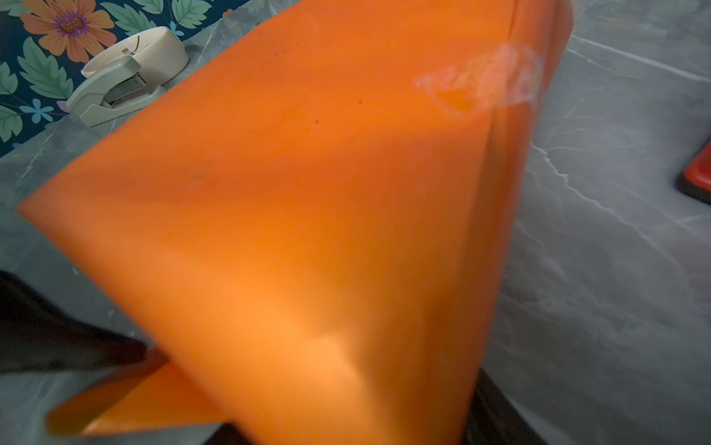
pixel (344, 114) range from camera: 0.07 m
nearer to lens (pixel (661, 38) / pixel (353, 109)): pixel (353, 109)
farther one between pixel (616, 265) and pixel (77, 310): pixel (77, 310)
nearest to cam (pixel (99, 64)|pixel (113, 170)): pixel (113, 170)
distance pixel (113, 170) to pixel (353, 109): 0.08 m
